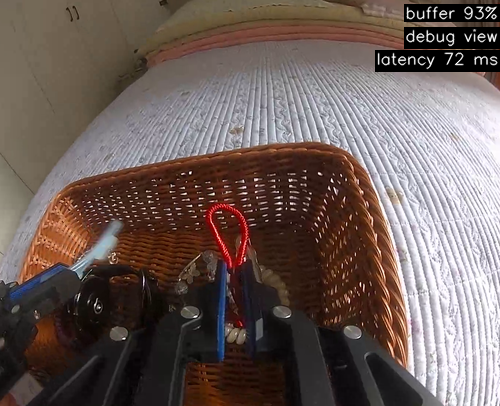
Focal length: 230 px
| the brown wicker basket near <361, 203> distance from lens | 12cm |
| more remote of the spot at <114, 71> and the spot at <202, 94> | the spot at <114, 71> |
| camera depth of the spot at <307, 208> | 17cm |
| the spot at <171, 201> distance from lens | 18cm |
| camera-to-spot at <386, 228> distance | 10cm |
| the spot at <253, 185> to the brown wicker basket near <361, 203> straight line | 8cm |
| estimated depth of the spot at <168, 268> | 17cm |
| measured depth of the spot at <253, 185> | 17cm |
